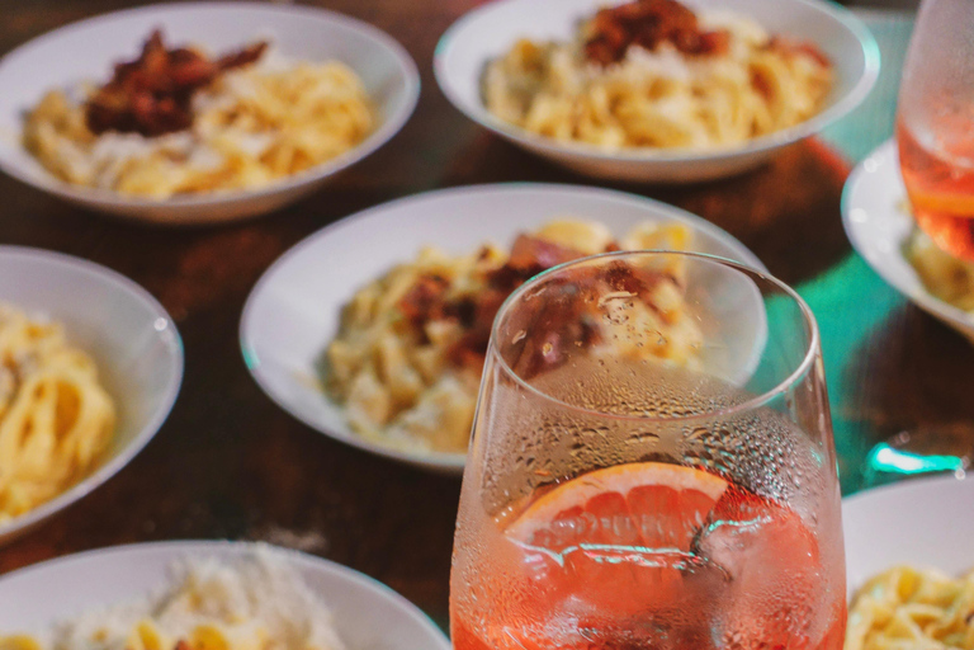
> Can you estimate how long the pasta dish near (452, 324) is?
[A] 15.1 cm
[B] 31.3 cm
A
> Can you measure the pasta dish near (452, 324) to the white ceramic plate near (396, 240)?
[A] 12.7 cm
[B] 8.7 cm
[C] 18.6 cm
[D] 5.9 cm
B
> What's the real length of the glass rim near (665, 419), longest dimension?
[A] 2.1 cm
[B] 4.0 cm
[C] 7.8 cm
[D] 15.3 cm
C
